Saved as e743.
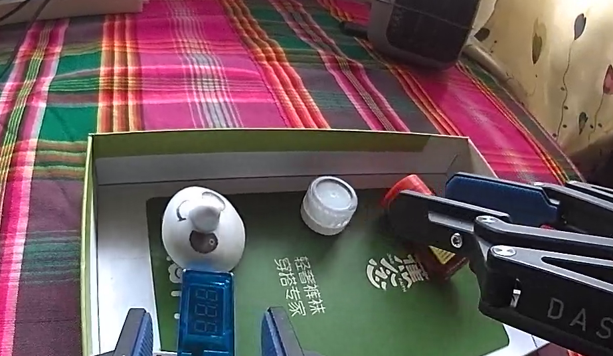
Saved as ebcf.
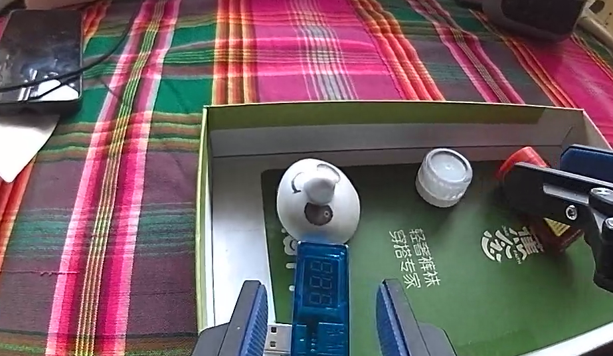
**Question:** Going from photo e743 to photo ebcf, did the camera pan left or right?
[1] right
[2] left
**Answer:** 2

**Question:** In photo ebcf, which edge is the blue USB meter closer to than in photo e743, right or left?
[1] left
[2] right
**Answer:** 2

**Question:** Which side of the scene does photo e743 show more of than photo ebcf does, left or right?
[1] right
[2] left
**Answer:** 1

